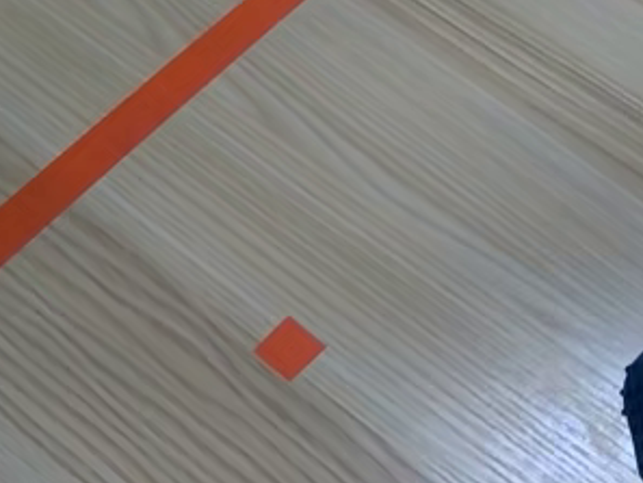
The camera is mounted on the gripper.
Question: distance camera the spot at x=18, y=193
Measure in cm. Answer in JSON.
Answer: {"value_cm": 34.7}

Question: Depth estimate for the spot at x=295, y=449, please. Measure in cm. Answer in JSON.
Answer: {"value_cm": 30.3}

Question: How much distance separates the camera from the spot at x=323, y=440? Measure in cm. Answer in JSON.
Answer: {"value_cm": 30.5}

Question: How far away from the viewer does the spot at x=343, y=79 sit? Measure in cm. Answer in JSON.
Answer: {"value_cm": 38.4}

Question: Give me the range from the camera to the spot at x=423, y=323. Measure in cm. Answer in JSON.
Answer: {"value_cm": 33.0}

